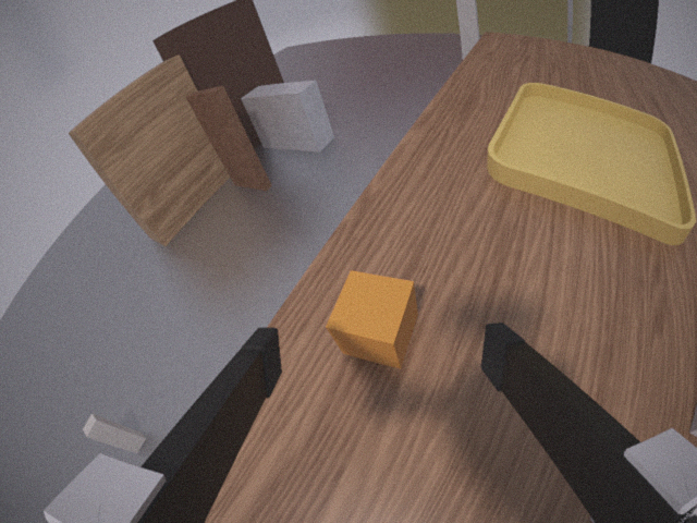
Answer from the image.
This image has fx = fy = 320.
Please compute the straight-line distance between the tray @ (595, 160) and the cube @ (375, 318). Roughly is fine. ~14 inches
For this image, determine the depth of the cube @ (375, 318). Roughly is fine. ~8 inches
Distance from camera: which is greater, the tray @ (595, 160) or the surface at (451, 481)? The tray @ (595, 160)
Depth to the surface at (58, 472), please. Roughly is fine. ~39 inches
